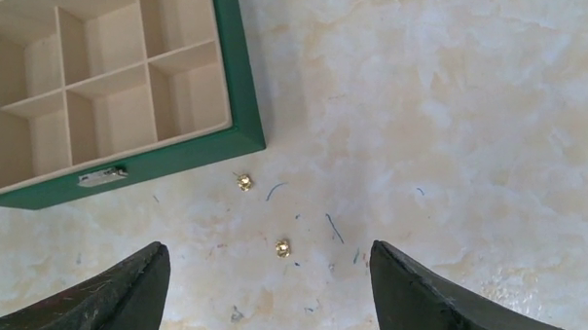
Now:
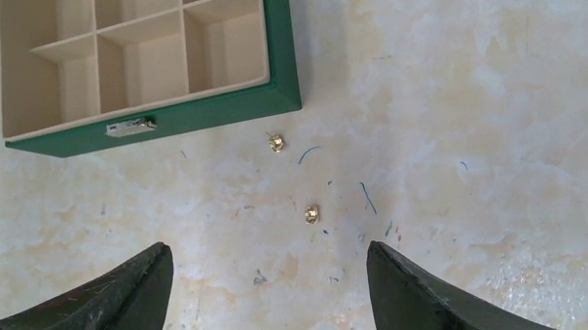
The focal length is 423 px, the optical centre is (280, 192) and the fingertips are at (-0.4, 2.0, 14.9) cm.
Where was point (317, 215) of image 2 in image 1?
[288, 248]
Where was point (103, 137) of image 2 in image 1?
[76, 188]
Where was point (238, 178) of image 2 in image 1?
[210, 218]
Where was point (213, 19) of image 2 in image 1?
[177, 71]
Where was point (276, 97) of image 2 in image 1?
[240, 139]
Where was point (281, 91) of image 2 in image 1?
[244, 133]
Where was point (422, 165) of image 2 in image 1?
[382, 193]
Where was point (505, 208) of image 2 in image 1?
[462, 229]
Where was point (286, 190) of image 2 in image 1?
[257, 226]
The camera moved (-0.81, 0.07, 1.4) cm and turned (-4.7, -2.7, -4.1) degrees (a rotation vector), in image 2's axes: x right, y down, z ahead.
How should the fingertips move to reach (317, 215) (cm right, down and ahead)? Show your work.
Match in image 1: (288, 248)
Lens distortion: small
Corrected for the turn = (288, 248) rotated by (4.7, 2.7, 4.1) degrees = (305, 214)
Shift in x = 305 − 317 = -12 px
Pixels from centre = 305 − 280 = 25 px
Depth = (focal length × move right − pixels from centre × move ahead) / shift = (423 × (-0.81) − 25 × 1.4) / (-12) = (-342.63 − 35) / (-12) = -377.63 / (-12) = 31.5 cm
Right of the camera = (x − centre x) × depth / focal length = (317 − 280) × 31.5 / 423 = 2.8 cm
Down from the camera = (y − centre y) × depth / focal length = (215 − 192) × 31.5 / 423 = 1.7 cm
Offset = (right, down, depth) − fingertips = (2.8, 1.7, 31.5) − (-0.4, 2.0, 14.9) = (3.2, -0.3, 16.6) cm
Between the fingers? no
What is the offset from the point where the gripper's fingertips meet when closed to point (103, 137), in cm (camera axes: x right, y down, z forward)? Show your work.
Match in image 1: (76, 188)
Lens distortion: small
Corrected for the turn = (76, 188) rotated by (4.7, 2.7, 4.1) degrees = (101, 140)
Shift in y = 140 − 137 = 3 px, too small to triangulate
Depth by eye ≈ 33.5 cm
Right of the camera = (x − centre x) × depth / focal length = (103 − 280) × 33.5 / 423 = -14.0 cm
Down from the camera = (y − centre y) × depth / focal length = (137 − 192) × 33.5 / 423 = -4.4 cm
Offset = (right, down, depth) − fingertips = (-14.0, -4.4, 33.5) − (-0.4, 2.0, 14.9) = (-13.6, -6.4, 18.6) cm
Between the fingers? no
